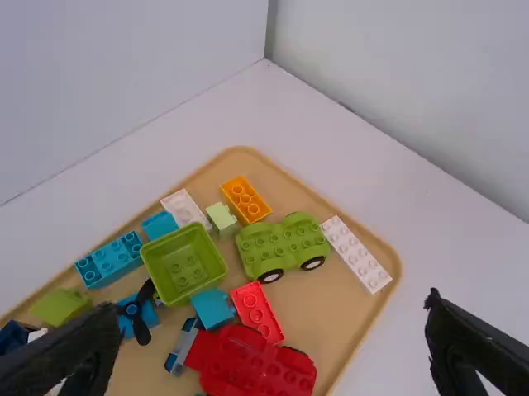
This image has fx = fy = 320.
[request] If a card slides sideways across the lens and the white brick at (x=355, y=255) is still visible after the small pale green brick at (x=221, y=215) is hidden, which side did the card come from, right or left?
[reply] left
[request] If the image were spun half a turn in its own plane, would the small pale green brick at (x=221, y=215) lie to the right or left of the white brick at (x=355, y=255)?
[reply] right
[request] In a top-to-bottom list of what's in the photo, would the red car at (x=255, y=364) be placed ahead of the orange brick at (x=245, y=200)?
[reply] no
